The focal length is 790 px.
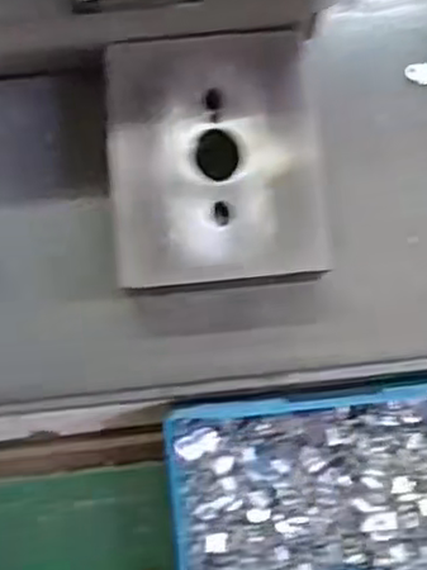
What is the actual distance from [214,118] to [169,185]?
0.027 metres

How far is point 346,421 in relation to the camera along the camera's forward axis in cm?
29.1

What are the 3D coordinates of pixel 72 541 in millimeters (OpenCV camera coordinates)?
(-51, 93, 299)

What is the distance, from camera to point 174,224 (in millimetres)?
250

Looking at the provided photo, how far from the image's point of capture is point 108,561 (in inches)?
11.73

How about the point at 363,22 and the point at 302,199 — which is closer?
the point at 302,199

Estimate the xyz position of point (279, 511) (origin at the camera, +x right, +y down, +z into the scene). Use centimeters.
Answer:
(2.4, 8.1, 29.0)

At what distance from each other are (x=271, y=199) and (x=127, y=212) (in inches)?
1.80

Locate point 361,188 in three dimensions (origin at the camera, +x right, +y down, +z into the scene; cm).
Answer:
(5.1, -3.4, 27.2)

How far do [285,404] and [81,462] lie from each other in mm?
81

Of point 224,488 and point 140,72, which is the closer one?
point 140,72

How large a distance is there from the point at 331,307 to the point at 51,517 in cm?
12.9

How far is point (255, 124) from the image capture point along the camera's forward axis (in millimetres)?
255

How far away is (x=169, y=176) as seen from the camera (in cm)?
25.1

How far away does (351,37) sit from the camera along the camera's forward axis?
28.2 centimetres

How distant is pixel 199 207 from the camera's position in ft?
0.826

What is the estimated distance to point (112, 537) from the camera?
0.300m

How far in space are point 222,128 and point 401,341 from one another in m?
0.099

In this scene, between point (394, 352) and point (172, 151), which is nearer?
point (172, 151)

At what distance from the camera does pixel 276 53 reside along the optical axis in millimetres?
255

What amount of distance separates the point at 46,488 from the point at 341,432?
0.364 ft
